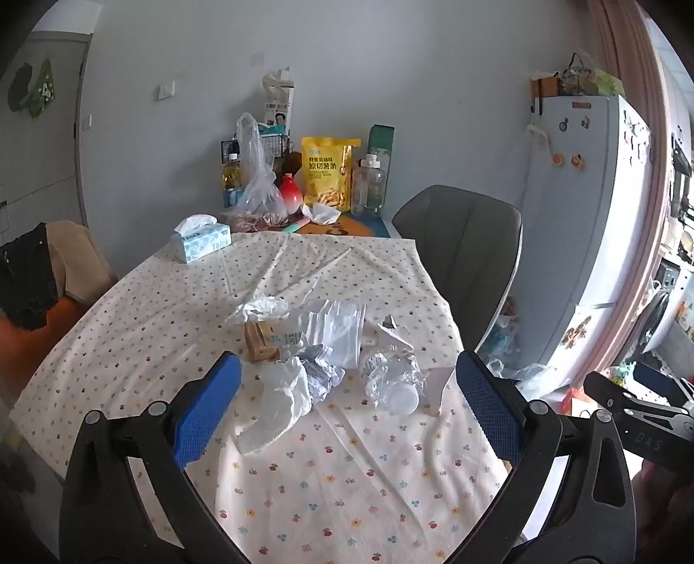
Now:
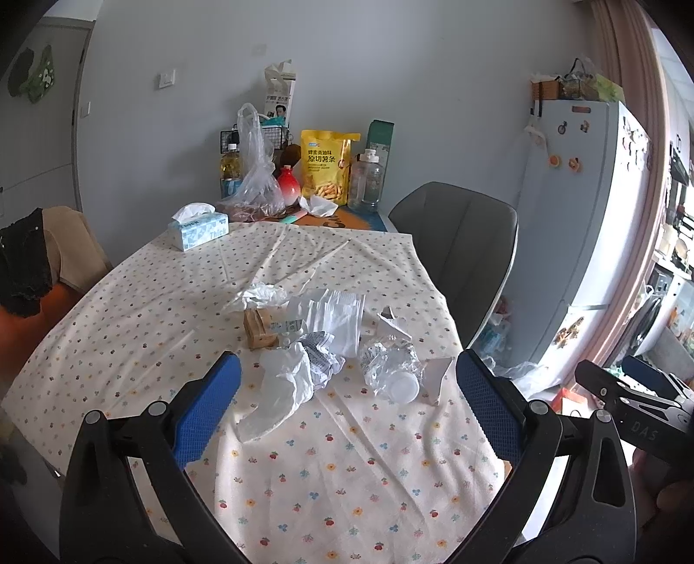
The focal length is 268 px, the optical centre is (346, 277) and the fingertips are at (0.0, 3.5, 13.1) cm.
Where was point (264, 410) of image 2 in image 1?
[264, 423]
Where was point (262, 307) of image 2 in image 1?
[263, 319]
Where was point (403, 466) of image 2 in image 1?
[402, 478]
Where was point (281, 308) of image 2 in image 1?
[282, 320]
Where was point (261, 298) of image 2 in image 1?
[262, 310]
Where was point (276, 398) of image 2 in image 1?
[275, 411]
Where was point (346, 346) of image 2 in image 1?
[346, 358]
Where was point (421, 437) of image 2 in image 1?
[422, 449]
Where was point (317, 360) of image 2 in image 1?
[316, 373]
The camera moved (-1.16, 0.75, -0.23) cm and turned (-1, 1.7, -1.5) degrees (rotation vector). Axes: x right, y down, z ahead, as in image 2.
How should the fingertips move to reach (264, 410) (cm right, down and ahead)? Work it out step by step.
In image 1: (264, 423)
Lens distortion: too large to triangulate
Depth by eye ~ 21.8 cm
Right of the camera ~ -7.6 cm
Down from the camera ~ 12.4 cm
From the fingertips = (right, down, depth) - fingertips = (-7.6, 12.4, 21.8) - (0.0, 3.5, 13.1) = (-7.6, 8.9, 8.7) cm
Would the fingertips close on that exact spot? no
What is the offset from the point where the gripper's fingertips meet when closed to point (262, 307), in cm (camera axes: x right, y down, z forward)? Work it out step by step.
In image 1: (263, 319)
Lens distortion: small
With the camera's turn undone = (263, 319) rotated by (1, -1.7, 1.5) degrees = (253, 312)
Disparity in x = 253 - 262 = -9 px, too small to triangulate
Depth by eye ~ 35.7 cm
Right of the camera ~ -11.7 cm
Down from the camera ~ 4.1 cm
From the fingertips = (right, down, depth) - fingertips = (-11.7, 4.1, 35.7) - (0.0, 3.5, 13.1) = (-11.7, 0.6, 22.6) cm
Would the fingertips close on that exact spot? no
